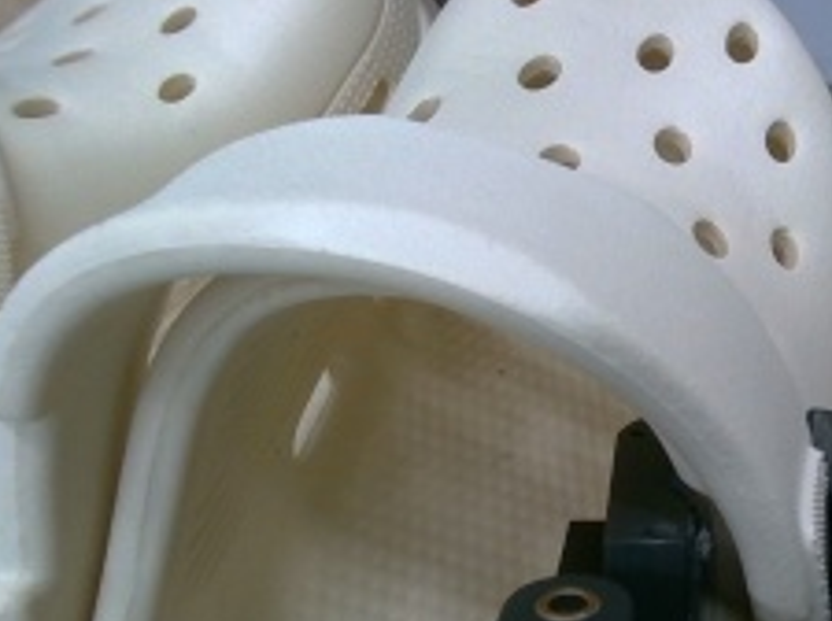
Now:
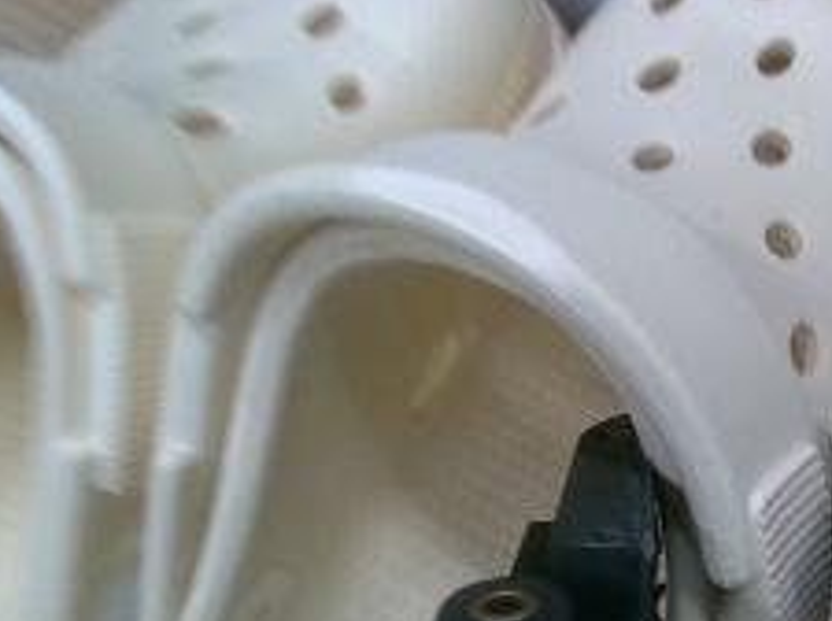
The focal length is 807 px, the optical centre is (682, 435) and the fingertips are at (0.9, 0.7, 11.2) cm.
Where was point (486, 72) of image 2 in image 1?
[328, 63]
